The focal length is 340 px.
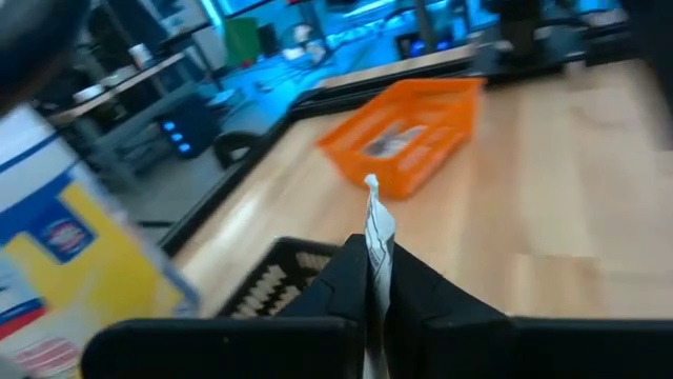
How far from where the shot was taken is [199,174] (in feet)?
10.34

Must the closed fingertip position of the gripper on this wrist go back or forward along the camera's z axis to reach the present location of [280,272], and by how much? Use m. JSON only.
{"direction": "forward", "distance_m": 0.152}

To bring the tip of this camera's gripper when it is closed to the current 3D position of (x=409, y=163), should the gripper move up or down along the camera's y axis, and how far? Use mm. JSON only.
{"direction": "up", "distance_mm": 46}

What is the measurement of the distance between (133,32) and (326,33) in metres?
2.14

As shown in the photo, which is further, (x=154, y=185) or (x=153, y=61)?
(x=153, y=61)

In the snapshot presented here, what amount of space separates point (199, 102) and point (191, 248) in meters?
3.50

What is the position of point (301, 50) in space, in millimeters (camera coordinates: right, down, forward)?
(-468, -1778, 4234)

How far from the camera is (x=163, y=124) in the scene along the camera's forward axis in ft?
10.85

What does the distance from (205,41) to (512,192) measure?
4.56 metres

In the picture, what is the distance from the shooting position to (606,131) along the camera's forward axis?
0.31 meters

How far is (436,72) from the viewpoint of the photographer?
1.811ft

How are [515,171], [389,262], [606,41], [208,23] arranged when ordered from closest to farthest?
[389,262], [515,171], [606,41], [208,23]

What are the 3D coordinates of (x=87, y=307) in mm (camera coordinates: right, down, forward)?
(-156, 72, 210)

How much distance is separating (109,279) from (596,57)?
1.779ft

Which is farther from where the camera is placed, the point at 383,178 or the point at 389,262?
the point at 383,178

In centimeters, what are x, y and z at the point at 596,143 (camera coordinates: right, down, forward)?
(23.2, -4.4, 30.4)

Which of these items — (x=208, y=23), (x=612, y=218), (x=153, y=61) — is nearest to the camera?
(x=612, y=218)

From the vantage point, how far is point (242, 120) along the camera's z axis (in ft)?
12.56

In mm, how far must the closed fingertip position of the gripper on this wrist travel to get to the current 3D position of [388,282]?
30

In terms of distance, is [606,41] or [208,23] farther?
[208,23]

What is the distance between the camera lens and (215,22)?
4142 millimetres

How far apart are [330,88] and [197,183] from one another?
2.64 m

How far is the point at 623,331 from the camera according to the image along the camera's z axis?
35 millimetres

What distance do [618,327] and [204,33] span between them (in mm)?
4762

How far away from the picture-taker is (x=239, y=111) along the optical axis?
4.17 metres

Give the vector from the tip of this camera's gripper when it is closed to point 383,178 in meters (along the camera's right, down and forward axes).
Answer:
(0.033, -0.033, 0.221)

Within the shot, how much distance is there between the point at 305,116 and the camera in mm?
630
